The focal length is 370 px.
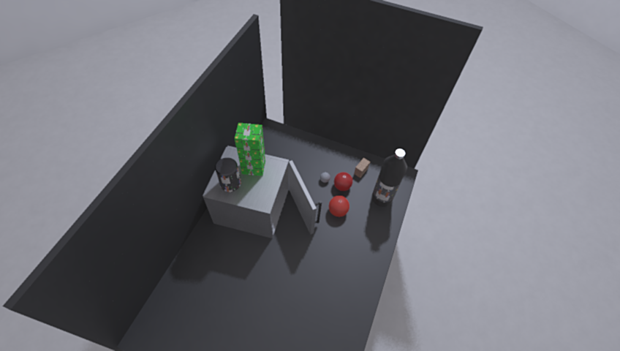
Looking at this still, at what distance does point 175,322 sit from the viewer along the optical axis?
1240 millimetres

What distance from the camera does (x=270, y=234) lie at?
4.568 ft

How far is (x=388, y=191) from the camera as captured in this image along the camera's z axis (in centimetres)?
141.8

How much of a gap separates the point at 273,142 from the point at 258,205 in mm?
487

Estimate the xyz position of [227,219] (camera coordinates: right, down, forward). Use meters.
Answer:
(-0.307, 0.165, 1.381)

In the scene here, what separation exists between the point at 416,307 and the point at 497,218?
87.8cm

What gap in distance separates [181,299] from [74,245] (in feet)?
1.68

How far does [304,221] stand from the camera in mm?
1456

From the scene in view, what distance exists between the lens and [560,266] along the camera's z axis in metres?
2.33

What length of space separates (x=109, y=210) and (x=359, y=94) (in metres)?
1.18

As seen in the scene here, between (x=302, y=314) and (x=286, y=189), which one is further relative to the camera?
(x=286, y=189)

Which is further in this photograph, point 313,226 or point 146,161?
point 313,226

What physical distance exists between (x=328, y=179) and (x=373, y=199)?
0.20 metres

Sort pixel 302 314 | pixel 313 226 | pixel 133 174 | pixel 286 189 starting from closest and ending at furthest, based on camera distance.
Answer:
pixel 133 174
pixel 302 314
pixel 313 226
pixel 286 189

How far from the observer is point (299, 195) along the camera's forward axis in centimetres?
139.2

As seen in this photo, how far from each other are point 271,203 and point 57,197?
1.94 m

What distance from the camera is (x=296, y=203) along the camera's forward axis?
1492 mm

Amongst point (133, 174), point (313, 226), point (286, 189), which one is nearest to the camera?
point (133, 174)

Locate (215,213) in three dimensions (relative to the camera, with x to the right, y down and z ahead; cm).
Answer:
(-34.8, 13.9, 136.0)

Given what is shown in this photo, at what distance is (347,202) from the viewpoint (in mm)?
1446

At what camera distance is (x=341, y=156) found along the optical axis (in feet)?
5.41

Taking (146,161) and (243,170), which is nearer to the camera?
(146,161)

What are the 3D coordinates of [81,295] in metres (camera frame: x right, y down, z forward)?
(-0.581, 0.304, 0.939)
